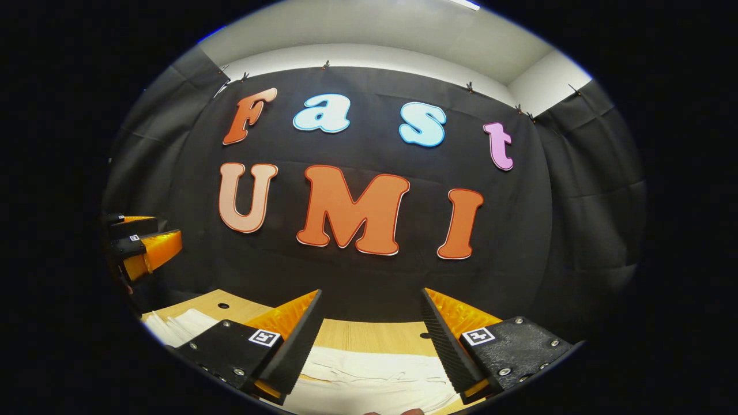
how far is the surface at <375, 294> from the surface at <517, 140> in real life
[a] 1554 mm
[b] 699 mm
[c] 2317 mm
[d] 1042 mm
[d]
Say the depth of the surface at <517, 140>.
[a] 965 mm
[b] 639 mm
[b]
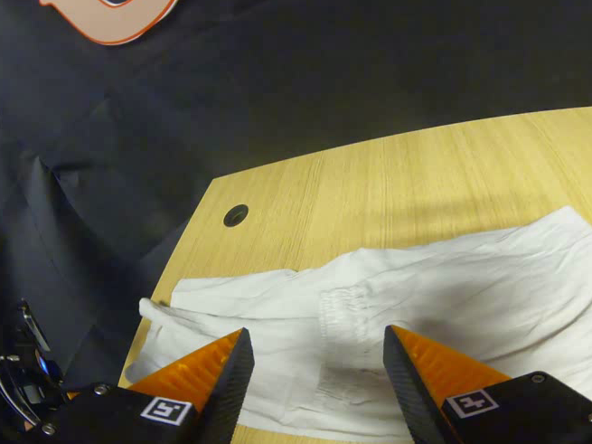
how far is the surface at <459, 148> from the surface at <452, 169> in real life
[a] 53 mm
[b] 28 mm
[a]
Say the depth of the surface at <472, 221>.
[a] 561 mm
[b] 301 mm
[b]
